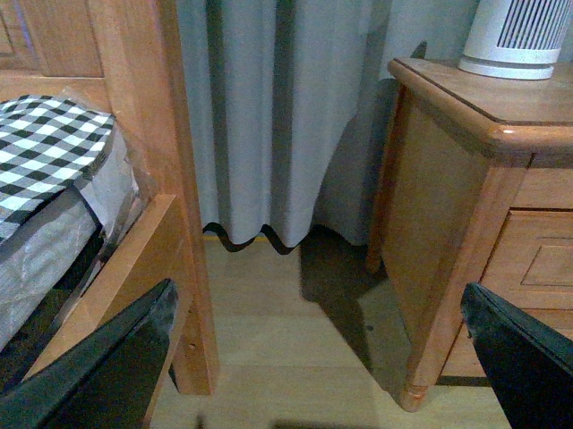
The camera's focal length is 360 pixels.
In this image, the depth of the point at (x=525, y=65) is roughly 0.510 meters.
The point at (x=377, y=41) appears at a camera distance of 0.691 meters.
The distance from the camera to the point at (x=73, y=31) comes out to 0.311 meters.
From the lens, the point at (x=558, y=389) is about 0.071 meters away.
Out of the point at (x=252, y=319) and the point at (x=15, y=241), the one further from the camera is the point at (x=252, y=319).
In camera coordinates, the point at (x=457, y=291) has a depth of 0.438 meters.
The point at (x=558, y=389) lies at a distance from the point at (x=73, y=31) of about 0.394 meters.
